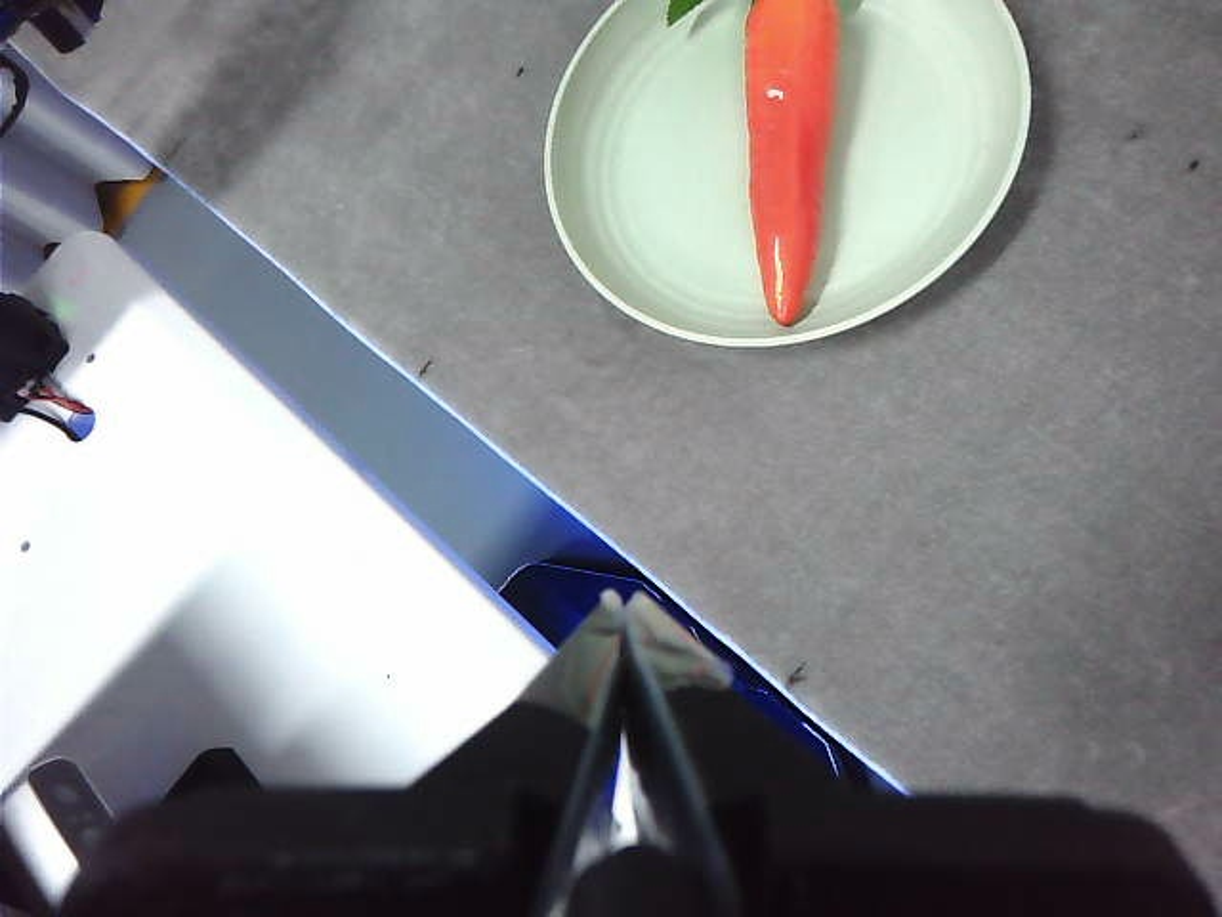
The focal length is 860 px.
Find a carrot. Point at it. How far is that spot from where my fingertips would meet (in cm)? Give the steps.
Where the fingertips would meet: at (625, 621), depth: about 13.4 cm
Carrot: at (791, 33), depth: about 35.4 cm
Ahead = object depth - fingertip depth = 35.4 - 13.4 = 22.0 cm
Right of the fingertips: about 6.8 cm
Down from the fingertips: about -19.9 cm
Straight-line distance = sqrt(ahead^2 + right^2 + down^2) = sqrt(22.0^2 + 6.8^2 + (-19.9)^2) = 30.4 cm
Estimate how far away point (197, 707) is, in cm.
39.2
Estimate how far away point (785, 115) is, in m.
0.351
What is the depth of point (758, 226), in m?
0.351
